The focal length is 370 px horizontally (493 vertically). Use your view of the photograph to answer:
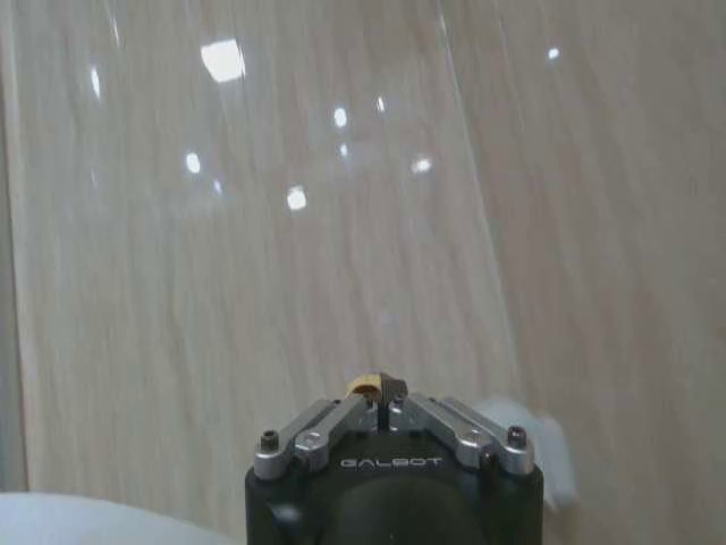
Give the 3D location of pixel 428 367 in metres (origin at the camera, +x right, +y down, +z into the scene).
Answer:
(0.074, 0.078, 0.435)

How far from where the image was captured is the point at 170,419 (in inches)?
17.85

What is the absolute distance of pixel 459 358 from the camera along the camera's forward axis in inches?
17.04

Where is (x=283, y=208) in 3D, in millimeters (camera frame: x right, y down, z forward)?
(-107, -69, 472)

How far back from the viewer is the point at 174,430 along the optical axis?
451 mm

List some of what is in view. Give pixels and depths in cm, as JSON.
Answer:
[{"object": "beige tiled wall", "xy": [285, 227], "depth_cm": 46.9}]

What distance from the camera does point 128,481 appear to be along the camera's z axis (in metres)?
0.450

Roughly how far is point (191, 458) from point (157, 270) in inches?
7.28

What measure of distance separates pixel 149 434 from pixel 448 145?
1.515 feet

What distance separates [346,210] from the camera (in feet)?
1.519

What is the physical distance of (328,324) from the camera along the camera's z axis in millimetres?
449

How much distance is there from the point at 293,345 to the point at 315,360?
0.104 feet

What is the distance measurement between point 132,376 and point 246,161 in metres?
0.253

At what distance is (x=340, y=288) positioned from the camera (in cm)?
45.3

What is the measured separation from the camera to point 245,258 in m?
0.469
